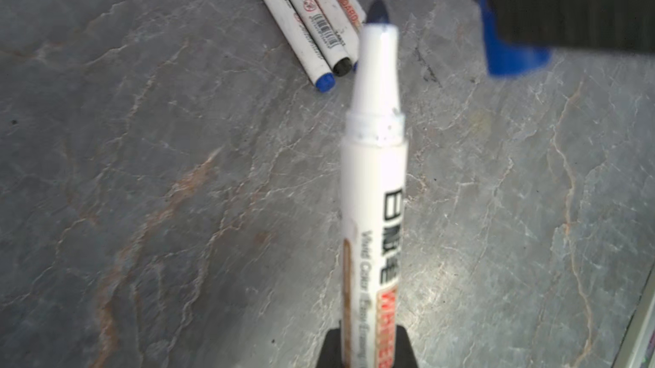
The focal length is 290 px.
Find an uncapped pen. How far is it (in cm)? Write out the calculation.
Pixel: (372, 205)
Endpoints: (341, 219), (401, 222)
Apparent size = sqrt((401 - 341)^2 + (222 - 219)^2) = 60 px
Actual size ≈ 1.2 cm
Depth = focal length * actual size / apparent size = 290 * 1.2 / 60 = 5.8 cm
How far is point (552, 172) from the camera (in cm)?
23.8
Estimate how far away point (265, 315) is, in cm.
16.1
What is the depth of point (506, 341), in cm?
19.8
